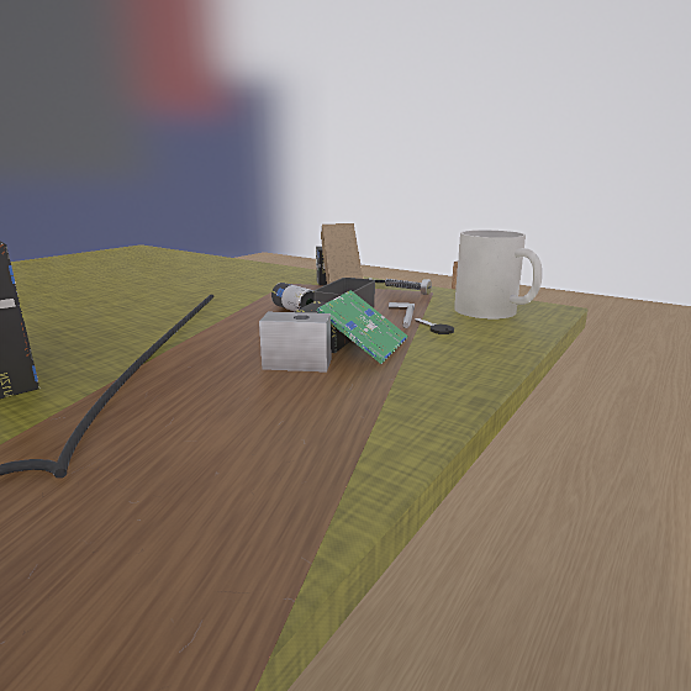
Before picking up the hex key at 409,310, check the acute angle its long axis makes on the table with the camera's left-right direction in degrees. 79
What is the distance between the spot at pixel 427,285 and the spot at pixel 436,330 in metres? 0.175
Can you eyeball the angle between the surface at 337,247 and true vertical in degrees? 47
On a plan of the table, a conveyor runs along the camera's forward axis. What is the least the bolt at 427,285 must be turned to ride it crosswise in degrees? 31
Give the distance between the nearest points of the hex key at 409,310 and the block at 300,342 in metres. 0.130
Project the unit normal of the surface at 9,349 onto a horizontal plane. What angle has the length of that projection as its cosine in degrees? 0
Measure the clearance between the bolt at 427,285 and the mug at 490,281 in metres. 0.059
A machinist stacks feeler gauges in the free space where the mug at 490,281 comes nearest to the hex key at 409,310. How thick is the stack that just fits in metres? 0.053
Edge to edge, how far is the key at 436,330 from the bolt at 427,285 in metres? 0.125
